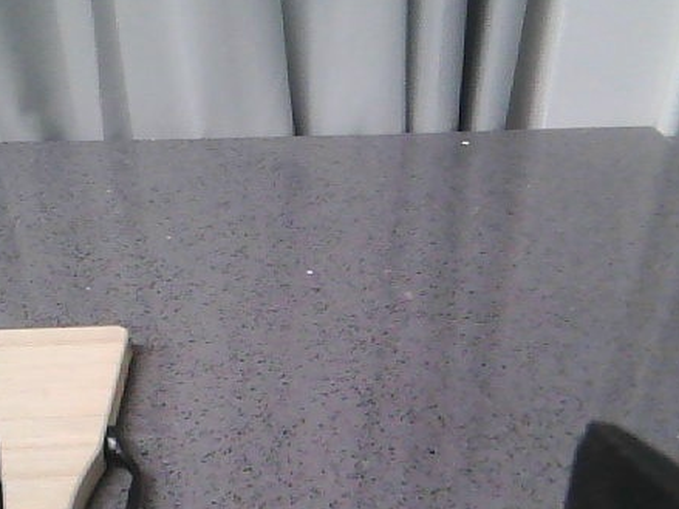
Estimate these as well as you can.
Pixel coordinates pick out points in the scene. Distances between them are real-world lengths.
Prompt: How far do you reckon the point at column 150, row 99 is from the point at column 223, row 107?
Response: about 2.8 in

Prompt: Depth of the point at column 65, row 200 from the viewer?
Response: about 24.3 in

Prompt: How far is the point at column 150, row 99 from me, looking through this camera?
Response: about 28.3 in

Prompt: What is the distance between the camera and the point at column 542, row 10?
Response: about 28.0 in

